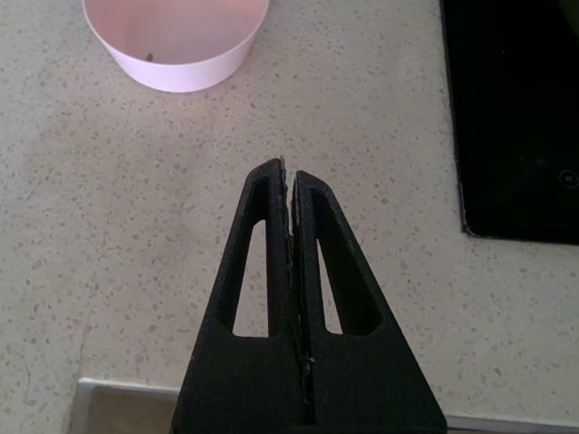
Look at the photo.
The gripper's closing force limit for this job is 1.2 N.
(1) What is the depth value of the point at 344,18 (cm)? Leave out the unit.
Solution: 36.5
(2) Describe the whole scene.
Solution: A black two-fingered gripper with its fingers together points over a pale speckled countertop. A round pink bowl is partly visible at the upper left, and a flat black glossy object with a rounded corner lies at the right. A light-coloured edge runs along the bottom of the view.
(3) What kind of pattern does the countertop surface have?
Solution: Small scattered speckles
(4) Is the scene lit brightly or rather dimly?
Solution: Rather dimly
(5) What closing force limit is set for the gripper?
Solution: 1.2 N
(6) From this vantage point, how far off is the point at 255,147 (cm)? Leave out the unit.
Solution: 31.9
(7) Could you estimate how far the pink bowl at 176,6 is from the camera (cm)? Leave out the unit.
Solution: 35.2
